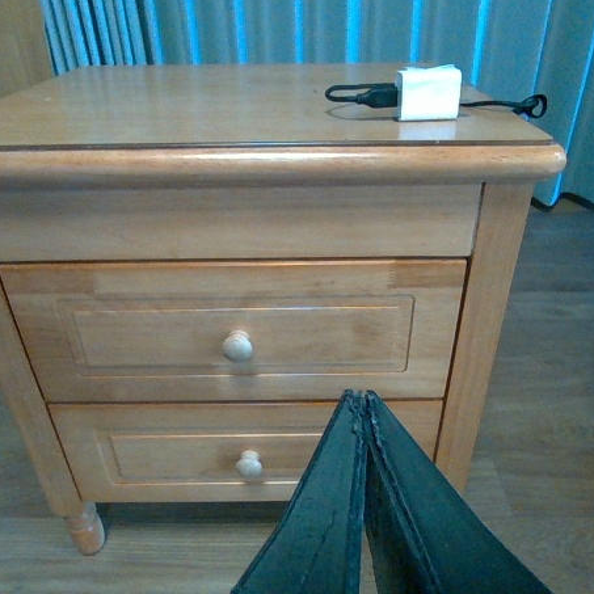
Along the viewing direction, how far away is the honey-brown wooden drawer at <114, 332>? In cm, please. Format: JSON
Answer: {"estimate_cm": 44.2}
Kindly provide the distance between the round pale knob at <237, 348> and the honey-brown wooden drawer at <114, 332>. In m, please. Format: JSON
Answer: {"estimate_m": 0.108}
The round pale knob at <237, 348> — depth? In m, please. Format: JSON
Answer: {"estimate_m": 0.430}
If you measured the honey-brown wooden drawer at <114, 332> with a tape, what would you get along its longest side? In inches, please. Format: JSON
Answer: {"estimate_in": 14.5}
